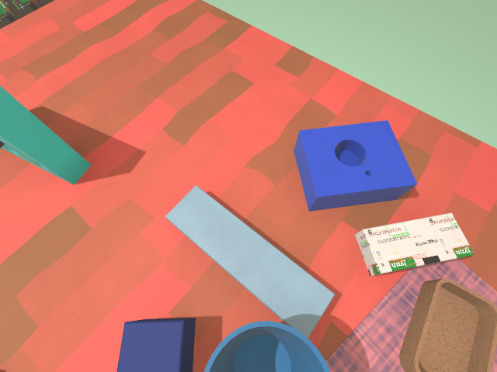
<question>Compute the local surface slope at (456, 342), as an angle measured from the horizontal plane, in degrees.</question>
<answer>0 deg</answer>
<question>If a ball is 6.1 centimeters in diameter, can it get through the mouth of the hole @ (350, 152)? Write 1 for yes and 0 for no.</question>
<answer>0</answer>
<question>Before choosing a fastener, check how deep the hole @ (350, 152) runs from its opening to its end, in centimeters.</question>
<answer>1.9 centimeters</answer>
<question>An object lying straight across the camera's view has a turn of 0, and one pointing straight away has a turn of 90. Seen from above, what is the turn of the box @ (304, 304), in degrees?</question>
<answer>39 deg</answer>
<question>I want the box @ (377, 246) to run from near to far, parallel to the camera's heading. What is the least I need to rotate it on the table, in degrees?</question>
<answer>81 deg</answer>
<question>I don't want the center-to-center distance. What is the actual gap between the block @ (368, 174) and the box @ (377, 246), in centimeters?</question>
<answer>3.0 centimeters</answer>
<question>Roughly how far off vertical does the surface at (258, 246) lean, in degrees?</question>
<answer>90 deg</answer>
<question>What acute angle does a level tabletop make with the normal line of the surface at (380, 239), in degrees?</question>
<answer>90 deg</answer>
